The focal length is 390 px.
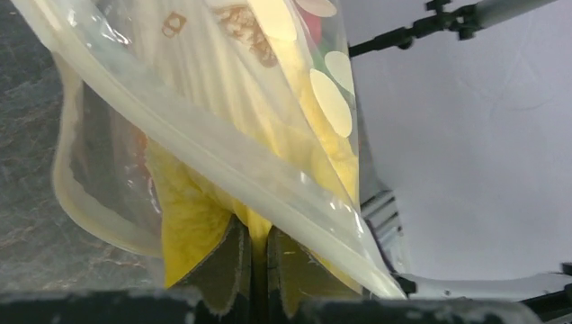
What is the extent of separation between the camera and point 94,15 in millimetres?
119

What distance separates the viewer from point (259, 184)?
0.377 feet

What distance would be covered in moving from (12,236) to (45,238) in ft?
0.076

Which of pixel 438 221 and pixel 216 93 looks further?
pixel 438 221

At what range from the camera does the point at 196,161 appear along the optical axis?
0.374 feet

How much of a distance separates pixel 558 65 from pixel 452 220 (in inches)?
11.20

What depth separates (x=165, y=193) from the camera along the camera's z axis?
0.452 ft

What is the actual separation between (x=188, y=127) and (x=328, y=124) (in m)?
0.059

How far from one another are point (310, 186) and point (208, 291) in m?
0.060

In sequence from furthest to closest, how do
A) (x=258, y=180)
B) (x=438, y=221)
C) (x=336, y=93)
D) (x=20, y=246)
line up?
(x=438, y=221) → (x=20, y=246) → (x=336, y=93) → (x=258, y=180)

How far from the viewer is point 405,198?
725 millimetres

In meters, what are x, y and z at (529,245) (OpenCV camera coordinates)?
(0.380, 0.131, 0.620)

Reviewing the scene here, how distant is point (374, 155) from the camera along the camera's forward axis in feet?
2.372

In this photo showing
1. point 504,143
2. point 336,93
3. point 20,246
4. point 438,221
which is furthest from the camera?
point 438,221

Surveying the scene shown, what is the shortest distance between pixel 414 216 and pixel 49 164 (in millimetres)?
610

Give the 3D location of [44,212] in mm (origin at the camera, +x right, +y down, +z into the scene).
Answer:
(-192, 40, 296)

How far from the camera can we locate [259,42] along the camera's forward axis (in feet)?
0.438

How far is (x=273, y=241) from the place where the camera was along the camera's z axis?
0.108m

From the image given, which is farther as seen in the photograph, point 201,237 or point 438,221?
point 438,221

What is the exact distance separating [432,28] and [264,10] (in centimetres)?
36.6

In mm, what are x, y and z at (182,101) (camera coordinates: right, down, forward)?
(-33, -19, 120)

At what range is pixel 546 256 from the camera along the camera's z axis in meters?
0.610
